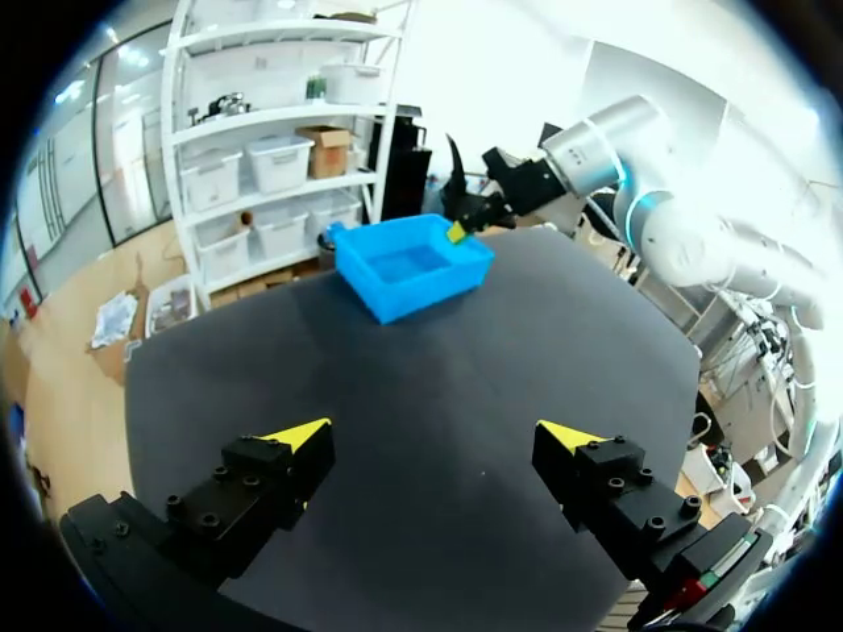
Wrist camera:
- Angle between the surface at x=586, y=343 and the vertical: 90 degrees
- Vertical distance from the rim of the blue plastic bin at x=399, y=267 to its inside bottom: 68 mm
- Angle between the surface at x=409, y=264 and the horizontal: 3 degrees
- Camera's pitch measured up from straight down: 47 degrees
